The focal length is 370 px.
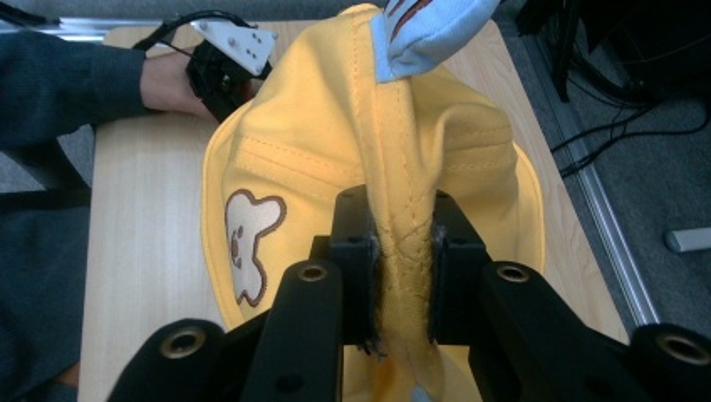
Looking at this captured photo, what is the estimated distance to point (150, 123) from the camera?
0.46 m

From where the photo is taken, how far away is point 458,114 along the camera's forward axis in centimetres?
11.3

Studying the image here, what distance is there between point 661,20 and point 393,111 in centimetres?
153.6

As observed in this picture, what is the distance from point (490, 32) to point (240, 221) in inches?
23.67

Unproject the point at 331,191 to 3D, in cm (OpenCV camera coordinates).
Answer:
(-0.8, -0.3, 12.1)

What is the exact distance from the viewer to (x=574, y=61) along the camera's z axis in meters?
1.44

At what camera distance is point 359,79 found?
89 mm

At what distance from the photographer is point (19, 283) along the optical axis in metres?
0.40

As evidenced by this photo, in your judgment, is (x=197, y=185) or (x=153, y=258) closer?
(x=153, y=258)

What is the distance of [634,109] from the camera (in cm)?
144.7

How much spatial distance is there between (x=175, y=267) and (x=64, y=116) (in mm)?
207

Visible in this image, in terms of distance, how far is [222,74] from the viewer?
38.3cm

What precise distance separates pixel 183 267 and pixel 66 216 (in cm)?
19.6

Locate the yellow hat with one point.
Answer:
[352, 126]

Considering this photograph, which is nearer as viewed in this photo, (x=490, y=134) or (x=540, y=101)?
(x=490, y=134)

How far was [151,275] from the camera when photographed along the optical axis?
39.2 centimetres

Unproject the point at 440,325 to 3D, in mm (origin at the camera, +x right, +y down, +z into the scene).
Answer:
(20, 29, 84)

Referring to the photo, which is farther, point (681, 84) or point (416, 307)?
point (681, 84)
